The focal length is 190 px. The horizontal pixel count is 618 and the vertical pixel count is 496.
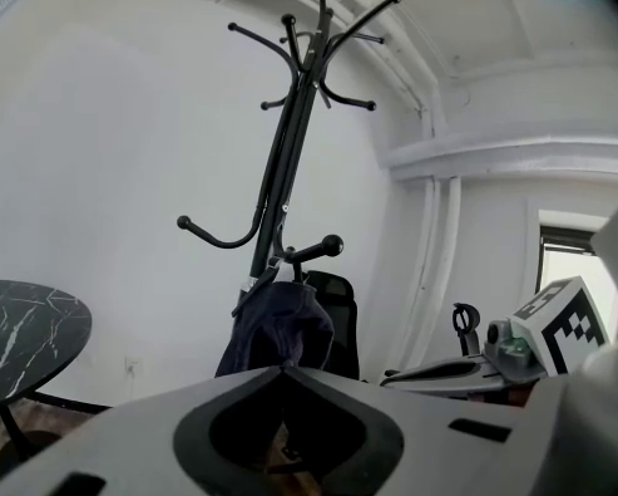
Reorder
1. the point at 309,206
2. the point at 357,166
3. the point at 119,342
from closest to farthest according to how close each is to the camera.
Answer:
the point at 119,342, the point at 309,206, the point at 357,166

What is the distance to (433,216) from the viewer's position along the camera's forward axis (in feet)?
4.596

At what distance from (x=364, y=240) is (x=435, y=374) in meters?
1.346

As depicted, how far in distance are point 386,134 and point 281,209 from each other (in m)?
1.835

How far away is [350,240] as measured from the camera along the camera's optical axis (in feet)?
4.416

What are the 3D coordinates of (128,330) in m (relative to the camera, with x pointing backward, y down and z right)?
(-0.557, 0.348, -0.791)

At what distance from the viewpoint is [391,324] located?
4.725 feet

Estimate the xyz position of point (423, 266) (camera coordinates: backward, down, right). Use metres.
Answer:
(-1.357, 0.123, 0.868)

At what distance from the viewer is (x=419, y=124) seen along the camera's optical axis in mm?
1648

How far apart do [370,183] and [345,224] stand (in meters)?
0.443

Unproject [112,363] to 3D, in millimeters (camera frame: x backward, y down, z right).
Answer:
(-486, 511, -895)

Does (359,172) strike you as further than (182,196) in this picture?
Yes

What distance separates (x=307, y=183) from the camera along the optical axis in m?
1.103

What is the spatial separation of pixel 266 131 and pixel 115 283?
1.035m

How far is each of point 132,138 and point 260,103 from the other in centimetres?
66.5

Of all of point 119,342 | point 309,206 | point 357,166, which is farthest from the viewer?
point 357,166

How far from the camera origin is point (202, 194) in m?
0.764

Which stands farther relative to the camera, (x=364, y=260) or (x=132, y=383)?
(x=364, y=260)

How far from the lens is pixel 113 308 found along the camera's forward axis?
52.3 centimetres

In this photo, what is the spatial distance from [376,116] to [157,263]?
195.2 centimetres

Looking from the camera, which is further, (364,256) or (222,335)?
(364,256)

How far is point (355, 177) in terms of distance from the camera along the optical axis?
53.38 inches

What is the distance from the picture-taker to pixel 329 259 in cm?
122.8
